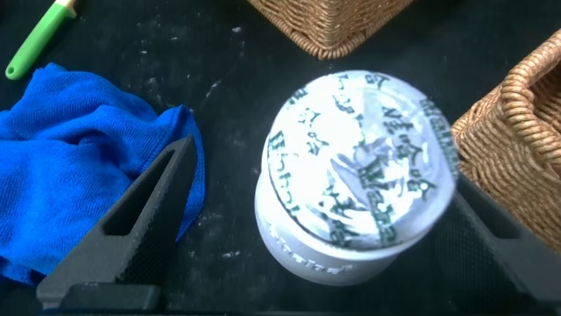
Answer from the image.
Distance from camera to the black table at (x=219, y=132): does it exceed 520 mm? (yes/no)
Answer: No
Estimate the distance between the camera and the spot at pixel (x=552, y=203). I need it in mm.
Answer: Around 133 mm
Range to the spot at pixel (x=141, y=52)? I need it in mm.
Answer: Around 239 mm
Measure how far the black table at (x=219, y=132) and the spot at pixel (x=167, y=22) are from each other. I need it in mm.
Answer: Around 120 mm
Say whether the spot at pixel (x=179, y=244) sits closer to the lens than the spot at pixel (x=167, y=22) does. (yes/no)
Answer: Yes
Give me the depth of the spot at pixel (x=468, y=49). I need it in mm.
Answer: Around 206 mm
